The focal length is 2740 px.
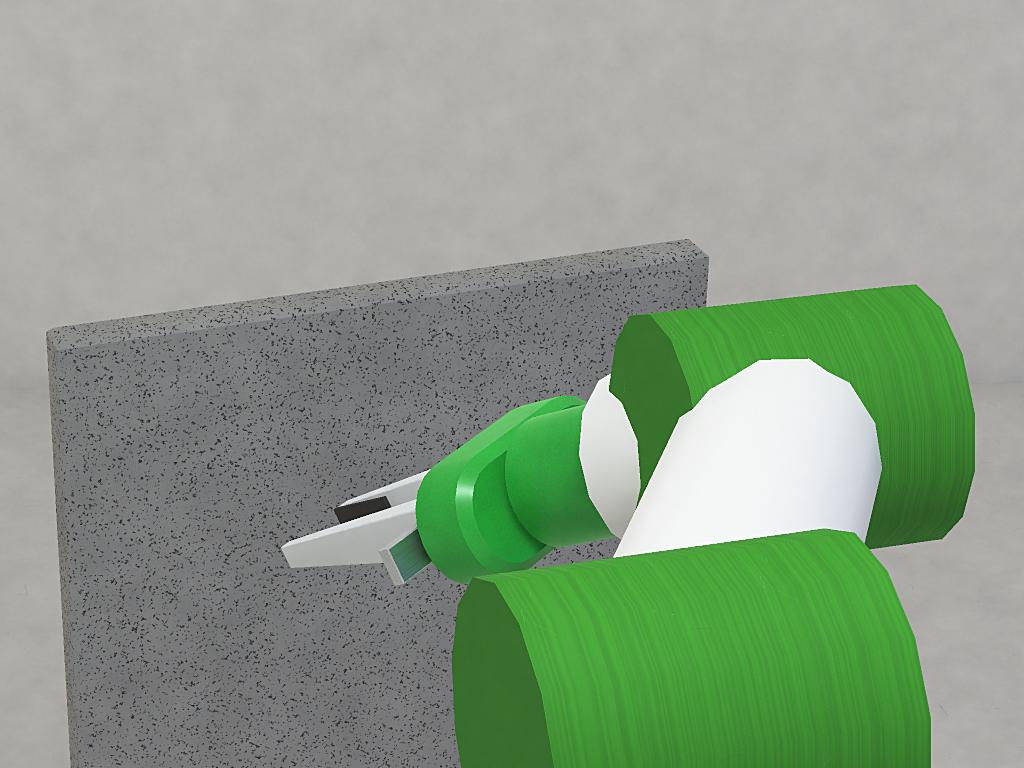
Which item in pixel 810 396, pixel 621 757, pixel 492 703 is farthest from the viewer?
pixel 810 396

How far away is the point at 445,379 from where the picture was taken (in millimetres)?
1964

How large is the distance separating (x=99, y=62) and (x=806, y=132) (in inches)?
34.06

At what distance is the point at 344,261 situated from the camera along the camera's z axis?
11.190ft

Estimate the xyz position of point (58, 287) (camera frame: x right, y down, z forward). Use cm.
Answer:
(-56.4, -12.0, 340.2)

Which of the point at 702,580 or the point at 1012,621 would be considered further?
the point at 1012,621

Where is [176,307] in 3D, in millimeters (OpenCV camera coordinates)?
(-420, -96, 3424)

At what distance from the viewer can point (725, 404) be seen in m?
0.91

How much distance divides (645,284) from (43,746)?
1033 millimetres

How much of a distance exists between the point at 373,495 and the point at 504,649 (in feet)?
1.49

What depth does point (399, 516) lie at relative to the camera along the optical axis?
3.588 ft

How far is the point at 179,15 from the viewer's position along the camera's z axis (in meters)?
3.26

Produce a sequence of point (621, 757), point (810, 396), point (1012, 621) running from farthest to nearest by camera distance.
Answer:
1. point (1012, 621)
2. point (810, 396)
3. point (621, 757)

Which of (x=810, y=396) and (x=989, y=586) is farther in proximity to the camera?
(x=989, y=586)

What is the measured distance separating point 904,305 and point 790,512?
0.18 meters

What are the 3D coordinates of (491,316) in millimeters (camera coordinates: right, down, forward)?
(-15, -48, 1956)

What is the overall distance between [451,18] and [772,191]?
461mm

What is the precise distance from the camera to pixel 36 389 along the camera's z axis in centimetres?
345.9

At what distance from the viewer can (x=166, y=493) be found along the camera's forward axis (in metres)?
1.92

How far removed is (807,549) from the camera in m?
0.74

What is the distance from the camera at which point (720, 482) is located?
0.83m

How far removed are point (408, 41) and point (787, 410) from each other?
2436 mm
